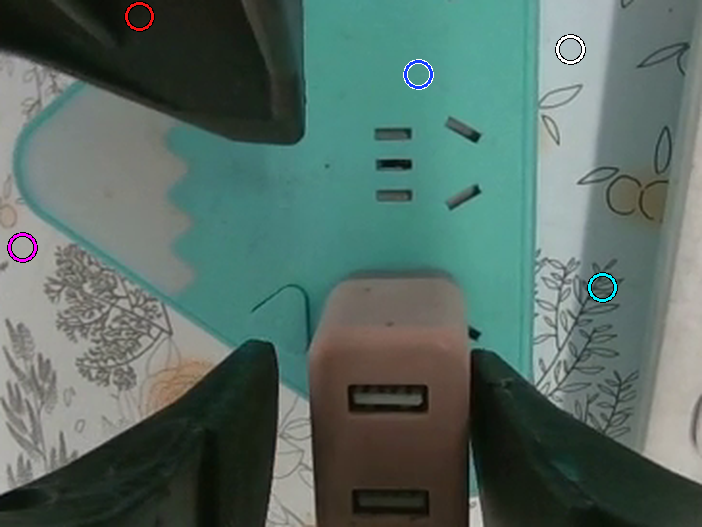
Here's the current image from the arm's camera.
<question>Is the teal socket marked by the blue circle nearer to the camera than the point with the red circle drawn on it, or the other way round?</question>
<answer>The point with the red circle drawn on it is closest.</answer>
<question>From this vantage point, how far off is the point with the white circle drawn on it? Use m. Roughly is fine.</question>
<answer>It's about 0.17 meters away.</answer>
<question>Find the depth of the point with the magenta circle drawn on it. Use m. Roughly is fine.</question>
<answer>0.24 meters, roughly.</answer>
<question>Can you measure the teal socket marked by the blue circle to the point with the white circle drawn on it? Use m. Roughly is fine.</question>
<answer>About 0.04 meters, straight-line.</answer>
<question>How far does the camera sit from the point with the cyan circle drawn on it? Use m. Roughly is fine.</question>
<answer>Its depth is about 0.18 meters.</answer>
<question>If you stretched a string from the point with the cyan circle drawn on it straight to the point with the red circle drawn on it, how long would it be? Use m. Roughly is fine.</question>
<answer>Looks like 0.14 meters.</answer>
